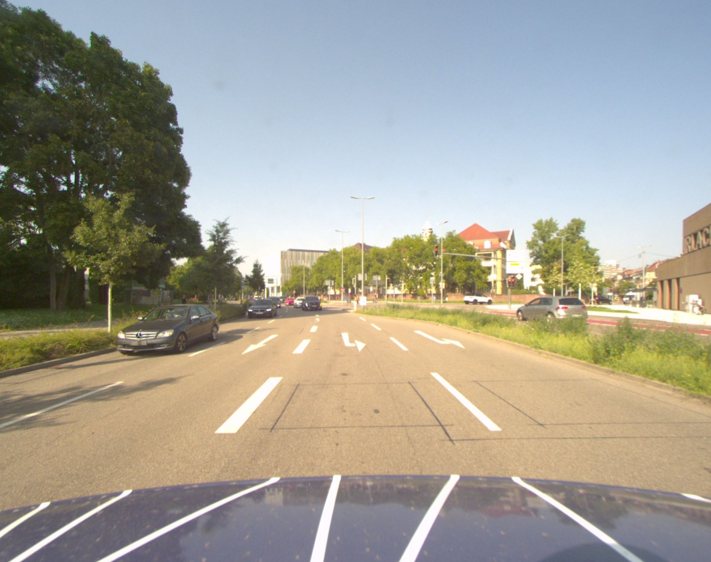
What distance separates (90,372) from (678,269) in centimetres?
4161

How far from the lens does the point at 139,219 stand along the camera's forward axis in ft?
80.9

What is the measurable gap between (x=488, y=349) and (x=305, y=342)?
6.17m

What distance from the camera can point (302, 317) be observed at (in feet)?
86.8

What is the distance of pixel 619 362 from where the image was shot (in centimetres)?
662

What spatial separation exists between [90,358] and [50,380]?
95.7 inches

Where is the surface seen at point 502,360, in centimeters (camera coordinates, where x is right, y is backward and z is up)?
(361, -878, -198)

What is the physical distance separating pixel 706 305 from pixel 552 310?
1565 centimetres

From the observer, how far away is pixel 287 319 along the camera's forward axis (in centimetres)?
2494

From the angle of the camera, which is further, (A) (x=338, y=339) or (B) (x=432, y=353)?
(A) (x=338, y=339)

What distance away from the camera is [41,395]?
6068mm

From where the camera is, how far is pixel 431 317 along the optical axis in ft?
60.9

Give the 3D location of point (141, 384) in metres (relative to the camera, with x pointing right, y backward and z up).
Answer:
(-4.41, -6.80, -2.12)

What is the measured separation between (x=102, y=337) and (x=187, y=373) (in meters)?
5.29

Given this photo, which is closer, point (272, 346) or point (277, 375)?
point (277, 375)

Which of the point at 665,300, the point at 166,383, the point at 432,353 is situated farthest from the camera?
the point at 665,300

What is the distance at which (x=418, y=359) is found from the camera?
9.07 metres

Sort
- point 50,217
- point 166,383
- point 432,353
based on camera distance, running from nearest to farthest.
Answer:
point 166,383 < point 432,353 < point 50,217

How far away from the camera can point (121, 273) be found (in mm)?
11867

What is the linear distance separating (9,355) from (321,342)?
856 centimetres

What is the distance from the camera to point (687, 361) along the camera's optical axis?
562 centimetres

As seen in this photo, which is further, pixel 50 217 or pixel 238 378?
pixel 50 217

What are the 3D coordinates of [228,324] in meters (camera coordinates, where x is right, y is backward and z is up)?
(-8.11, -21.46, -2.76)
